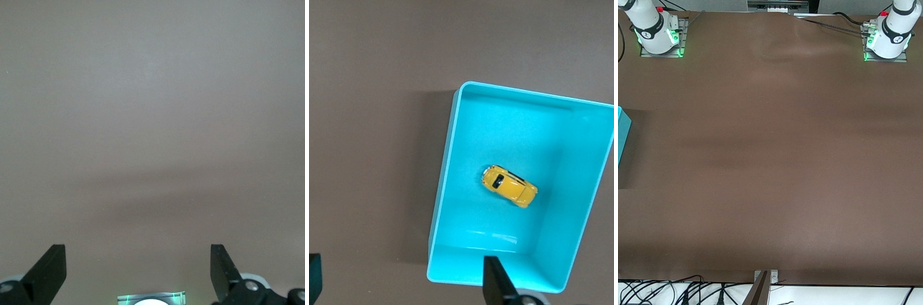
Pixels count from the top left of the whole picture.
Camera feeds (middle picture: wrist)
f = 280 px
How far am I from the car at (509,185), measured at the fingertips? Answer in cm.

about 36.0 centimetres

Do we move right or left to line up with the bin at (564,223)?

right

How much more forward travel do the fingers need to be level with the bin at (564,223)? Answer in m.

about 0.295 metres

